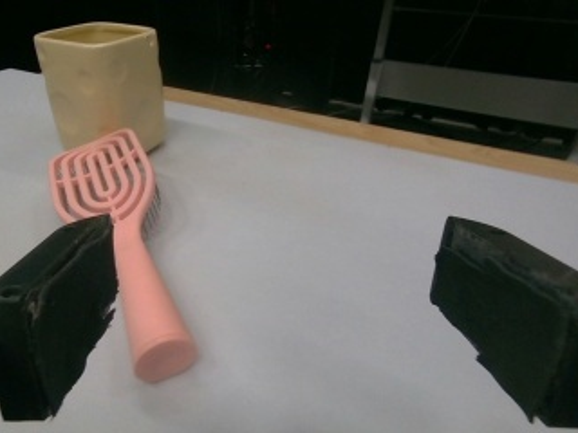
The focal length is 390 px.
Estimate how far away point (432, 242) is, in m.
0.28
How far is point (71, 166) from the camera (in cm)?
30.5
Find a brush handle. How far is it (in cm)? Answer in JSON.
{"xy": [163, 350], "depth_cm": 18.1}
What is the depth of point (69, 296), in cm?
7.1
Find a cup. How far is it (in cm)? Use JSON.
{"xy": [98, 56], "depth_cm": 30.1}
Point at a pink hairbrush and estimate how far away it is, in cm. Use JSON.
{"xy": [100, 174], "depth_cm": 29.1}
